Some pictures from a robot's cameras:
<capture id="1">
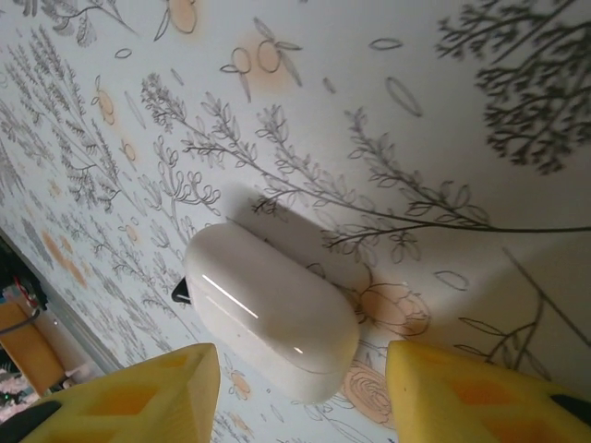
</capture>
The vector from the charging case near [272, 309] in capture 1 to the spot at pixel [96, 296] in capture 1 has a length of 27.2cm.
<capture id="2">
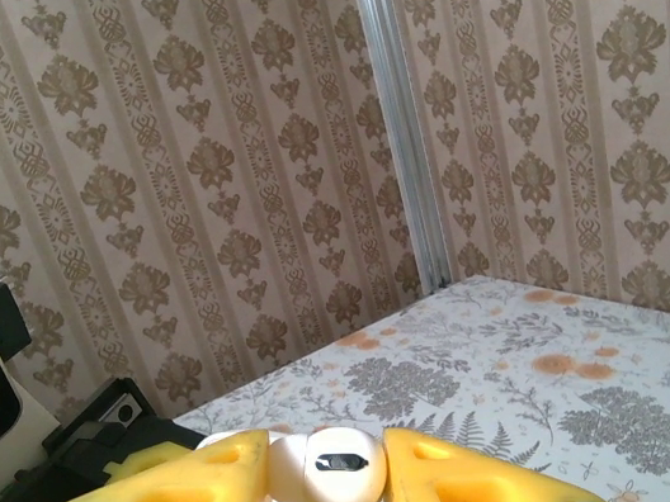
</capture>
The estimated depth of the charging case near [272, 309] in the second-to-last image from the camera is 9.1cm.
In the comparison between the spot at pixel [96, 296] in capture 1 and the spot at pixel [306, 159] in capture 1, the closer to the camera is the spot at pixel [306, 159] in capture 1.
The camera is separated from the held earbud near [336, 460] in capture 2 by 8.1cm.
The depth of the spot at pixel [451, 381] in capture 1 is 7.0cm.
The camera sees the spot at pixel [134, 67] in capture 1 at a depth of 11.7cm.
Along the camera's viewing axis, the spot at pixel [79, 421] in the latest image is 16.7cm out.
